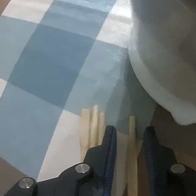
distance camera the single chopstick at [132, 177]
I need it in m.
About 0.120 m.
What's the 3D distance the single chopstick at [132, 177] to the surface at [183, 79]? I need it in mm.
About 80 mm, straight-line.
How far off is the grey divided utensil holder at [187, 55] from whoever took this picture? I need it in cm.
Its depth is about 5.4 cm.
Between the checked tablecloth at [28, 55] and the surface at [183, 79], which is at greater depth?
Probably the checked tablecloth at [28, 55].
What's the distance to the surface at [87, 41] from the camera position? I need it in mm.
Its depth is about 151 mm.
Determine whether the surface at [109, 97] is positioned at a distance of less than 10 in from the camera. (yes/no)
Yes
